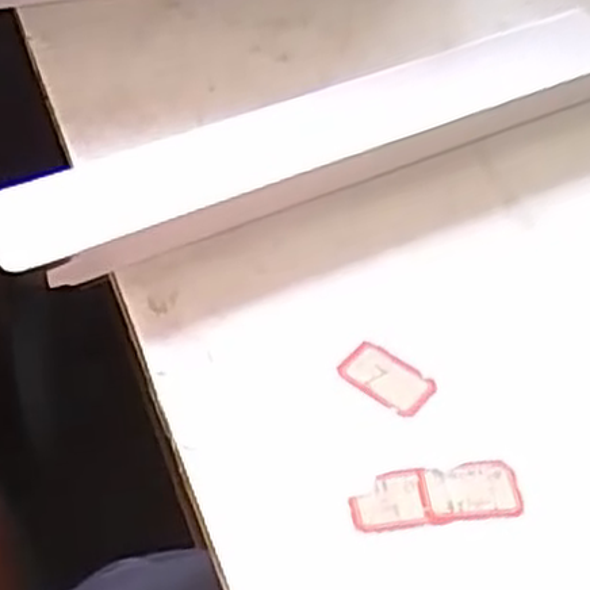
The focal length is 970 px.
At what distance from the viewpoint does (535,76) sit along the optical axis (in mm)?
481

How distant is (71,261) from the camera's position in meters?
0.402

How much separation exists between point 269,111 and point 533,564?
0.238m

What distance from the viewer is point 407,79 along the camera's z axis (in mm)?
478

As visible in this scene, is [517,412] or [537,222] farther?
[537,222]

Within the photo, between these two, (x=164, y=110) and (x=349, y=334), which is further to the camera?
(x=164, y=110)

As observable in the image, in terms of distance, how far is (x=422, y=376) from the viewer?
0.385m

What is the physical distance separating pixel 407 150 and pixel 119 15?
0.661ft

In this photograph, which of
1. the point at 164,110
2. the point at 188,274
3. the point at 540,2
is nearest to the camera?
the point at 188,274

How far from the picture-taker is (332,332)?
0.396 m

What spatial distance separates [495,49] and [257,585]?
30.7cm

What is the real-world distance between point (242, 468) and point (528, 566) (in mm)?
104

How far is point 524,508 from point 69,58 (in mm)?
334

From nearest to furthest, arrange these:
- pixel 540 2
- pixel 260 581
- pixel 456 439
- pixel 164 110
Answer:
pixel 260 581, pixel 456 439, pixel 164 110, pixel 540 2

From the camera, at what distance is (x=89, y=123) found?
48.9cm

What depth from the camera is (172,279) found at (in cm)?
41.6

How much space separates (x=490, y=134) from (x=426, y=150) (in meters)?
0.037

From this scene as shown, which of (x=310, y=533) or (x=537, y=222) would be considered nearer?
(x=310, y=533)

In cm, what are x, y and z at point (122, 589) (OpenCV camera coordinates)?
(-9.0, 15.2, 50.5)

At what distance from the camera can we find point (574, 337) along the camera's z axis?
1.308 ft

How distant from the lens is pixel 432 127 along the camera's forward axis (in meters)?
0.461

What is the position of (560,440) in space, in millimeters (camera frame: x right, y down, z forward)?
(99, 54, 368)

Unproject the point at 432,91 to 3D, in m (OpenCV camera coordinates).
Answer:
(0.067, -0.099, 0.473)
